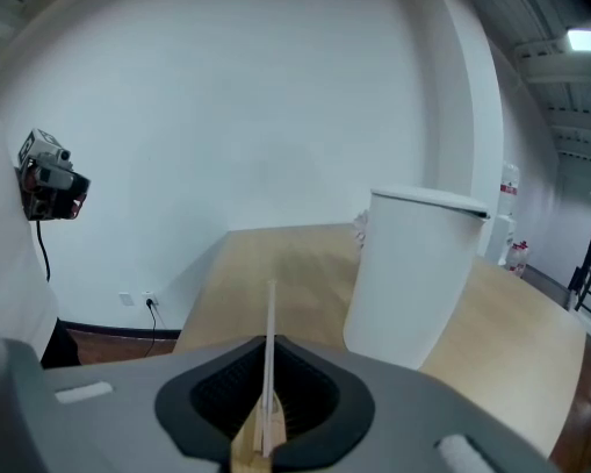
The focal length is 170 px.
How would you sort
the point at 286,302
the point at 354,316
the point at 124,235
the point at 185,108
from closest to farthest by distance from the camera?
the point at 354,316, the point at 286,302, the point at 185,108, the point at 124,235

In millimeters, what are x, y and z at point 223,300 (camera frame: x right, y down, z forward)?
(-150, 134, 333)

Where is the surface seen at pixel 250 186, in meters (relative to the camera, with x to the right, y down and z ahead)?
(-0.191, -0.218, 0.728)

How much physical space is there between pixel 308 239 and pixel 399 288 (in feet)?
1.657

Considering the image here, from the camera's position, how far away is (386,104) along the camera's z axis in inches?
28.31

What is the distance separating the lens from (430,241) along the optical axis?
0.124m

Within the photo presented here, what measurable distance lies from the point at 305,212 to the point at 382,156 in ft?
1.535

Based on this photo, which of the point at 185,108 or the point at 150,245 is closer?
the point at 185,108

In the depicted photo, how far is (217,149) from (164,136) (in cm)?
25.7

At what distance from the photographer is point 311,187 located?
780 mm

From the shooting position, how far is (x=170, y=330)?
0.875 m

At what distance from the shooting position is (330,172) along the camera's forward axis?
0.775 meters

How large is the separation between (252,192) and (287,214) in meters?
0.184

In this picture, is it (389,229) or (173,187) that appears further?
(173,187)

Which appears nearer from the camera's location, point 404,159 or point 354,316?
point 354,316

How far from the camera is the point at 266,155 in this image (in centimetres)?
70.2

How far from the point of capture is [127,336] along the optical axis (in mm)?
829

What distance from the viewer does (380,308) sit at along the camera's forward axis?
170 mm

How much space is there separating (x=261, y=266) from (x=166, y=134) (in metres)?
0.712

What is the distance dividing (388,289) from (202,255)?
0.821m

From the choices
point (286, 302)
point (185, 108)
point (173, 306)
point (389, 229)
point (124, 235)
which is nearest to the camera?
point (389, 229)

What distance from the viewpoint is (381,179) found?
32.65 inches

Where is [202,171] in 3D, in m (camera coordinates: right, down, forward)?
(-0.389, -0.287, 0.669)
